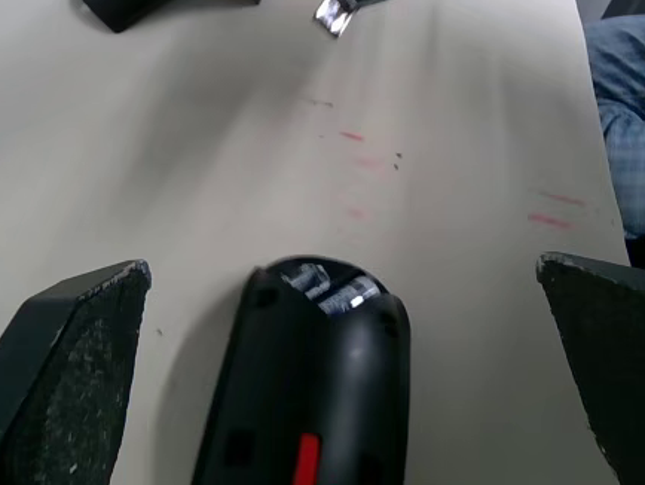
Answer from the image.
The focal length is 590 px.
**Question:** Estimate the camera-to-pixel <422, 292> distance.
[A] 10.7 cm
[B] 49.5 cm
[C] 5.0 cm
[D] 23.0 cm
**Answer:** [D] 23.0 cm

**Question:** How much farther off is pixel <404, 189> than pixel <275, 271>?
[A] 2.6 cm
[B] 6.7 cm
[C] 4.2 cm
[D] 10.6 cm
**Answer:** [B] 6.7 cm

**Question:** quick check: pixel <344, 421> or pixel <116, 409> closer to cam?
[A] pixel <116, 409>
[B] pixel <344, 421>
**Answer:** [A] pixel <116, 409>

